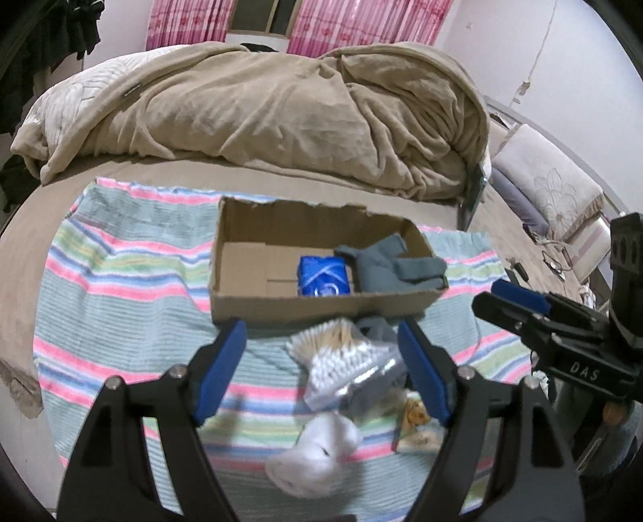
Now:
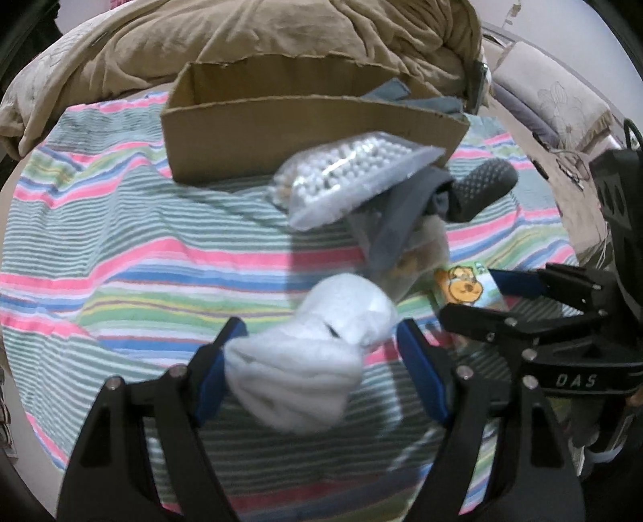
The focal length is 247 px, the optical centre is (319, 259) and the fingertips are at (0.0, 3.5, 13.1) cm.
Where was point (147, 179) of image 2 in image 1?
[188, 315]
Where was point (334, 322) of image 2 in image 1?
[326, 447]
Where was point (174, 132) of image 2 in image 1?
[222, 306]
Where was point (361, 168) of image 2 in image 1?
[352, 366]
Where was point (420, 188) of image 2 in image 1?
[389, 376]
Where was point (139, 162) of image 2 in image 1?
[179, 290]
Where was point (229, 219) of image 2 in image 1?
[257, 362]
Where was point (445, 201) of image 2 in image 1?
[404, 380]
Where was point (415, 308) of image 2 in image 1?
[377, 426]
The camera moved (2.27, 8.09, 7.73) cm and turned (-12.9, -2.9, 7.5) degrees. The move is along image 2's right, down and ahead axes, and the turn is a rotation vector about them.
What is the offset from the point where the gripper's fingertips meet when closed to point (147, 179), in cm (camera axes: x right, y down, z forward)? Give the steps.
Same point in image 1: (188, 315)
Lens distortion: too large to triangulate
Estimated depth: about 14.9 cm
Right of the camera: about -13.3 cm
Down from the camera: about -6.2 cm
Offset = (right, down, depth) - fingertips = (-13.3, -6.2, 14.9) - (0.0, 3.5, 13.1) = (-13.3, -9.7, 1.8) cm
Would closing now pinch that exact spot? no
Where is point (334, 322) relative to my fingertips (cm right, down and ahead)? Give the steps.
Same point in image 1: (326, 447)
Lens distortion: too large to triangulate
Estimated depth: about 10.0 cm
Right of the camera = (x - centre x) * depth / focal length = (334 - 319) * 10.0 / 247 = 0.6 cm
Down from the camera = (y - centre y) * depth / focal length = (322 - 259) * 10.0 / 247 = 2.6 cm
Offset = (right, down, depth) - fingertips = (0.6, 2.6, 10.0) - (0.0, 3.5, 13.1) = (0.6, -0.9, -3.1) cm
Would closing now pinch that exact spot? maybe
